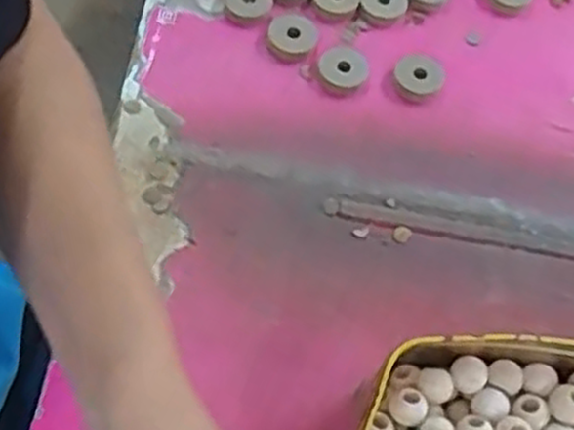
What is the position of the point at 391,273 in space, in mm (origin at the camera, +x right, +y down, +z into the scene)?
(65, 36, 486)

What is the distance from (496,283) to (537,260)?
0.04 metres

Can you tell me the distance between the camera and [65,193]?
34.1 cm

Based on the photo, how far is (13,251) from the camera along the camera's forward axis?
36.0cm

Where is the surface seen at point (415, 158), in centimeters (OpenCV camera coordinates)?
(8.7, -3.8, 53.0)

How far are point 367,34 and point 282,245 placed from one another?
0.18 metres

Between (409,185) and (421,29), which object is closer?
(409,185)

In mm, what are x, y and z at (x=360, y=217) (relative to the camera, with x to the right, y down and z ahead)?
(47, 2, 498)

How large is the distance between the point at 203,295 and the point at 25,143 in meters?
0.16

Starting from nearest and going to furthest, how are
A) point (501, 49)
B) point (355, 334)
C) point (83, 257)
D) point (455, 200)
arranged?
1. point (83, 257)
2. point (355, 334)
3. point (455, 200)
4. point (501, 49)

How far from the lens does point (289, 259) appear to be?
484mm

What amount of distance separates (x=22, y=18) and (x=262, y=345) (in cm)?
22.3

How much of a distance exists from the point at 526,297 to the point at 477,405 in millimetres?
95

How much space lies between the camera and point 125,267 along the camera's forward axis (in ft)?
1.09

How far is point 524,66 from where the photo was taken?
56.3cm

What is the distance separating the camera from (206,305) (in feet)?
1.52

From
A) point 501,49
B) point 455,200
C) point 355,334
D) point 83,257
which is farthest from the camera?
point 501,49

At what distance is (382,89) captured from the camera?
551mm

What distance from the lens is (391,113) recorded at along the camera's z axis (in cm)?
54.6

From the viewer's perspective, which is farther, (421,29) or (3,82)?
(421,29)

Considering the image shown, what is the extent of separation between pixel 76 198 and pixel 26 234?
2.9cm

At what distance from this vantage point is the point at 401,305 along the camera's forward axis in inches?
18.73
